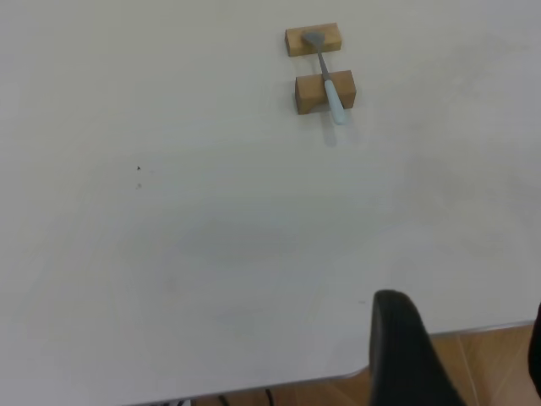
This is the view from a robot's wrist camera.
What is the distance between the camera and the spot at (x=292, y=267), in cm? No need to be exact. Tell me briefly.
The spot at (x=292, y=267) sits 49 cm from the camera.
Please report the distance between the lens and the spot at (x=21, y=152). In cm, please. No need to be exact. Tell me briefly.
The depth of the spot at (x=21, y=152) is 55 cm.
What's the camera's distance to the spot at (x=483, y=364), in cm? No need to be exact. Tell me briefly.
The depth of the spot at (x=483, y=364) is 119 cm.
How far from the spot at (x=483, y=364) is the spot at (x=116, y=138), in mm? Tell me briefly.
Measured in 3D, the distance from the spot at (x=116, y=138) to the spot at (x=483, y=364) is 1006 mm.
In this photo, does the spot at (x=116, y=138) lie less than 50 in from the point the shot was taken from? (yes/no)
yes
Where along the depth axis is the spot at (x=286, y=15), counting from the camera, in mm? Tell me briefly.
In this image, the depth of the spot at (x=286, y=15) is roughly 632 mm.
